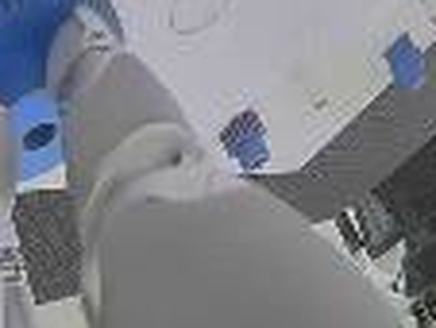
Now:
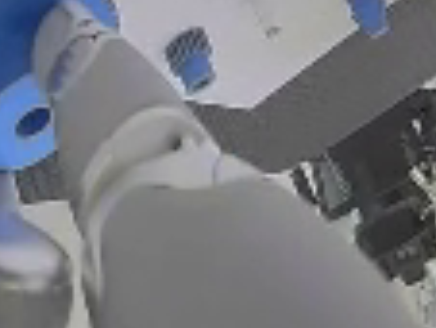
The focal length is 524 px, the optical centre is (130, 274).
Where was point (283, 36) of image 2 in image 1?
[330, 105]
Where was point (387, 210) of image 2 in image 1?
[433, 236]
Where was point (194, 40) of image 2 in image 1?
[248, 123]
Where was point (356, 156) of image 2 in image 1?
[398, 190]
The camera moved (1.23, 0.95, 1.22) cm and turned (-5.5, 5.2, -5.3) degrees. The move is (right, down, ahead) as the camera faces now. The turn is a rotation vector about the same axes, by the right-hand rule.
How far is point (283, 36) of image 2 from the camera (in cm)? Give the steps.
In image 1: (330, 105)
Lens distortion: too large to triangulate
Estimated depth ~ 29.5 cm
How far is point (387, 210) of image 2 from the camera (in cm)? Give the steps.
In image 1: (433, 236)
Lens distortion: too large to triangulate
Estimated depth ~ 198.8 cm
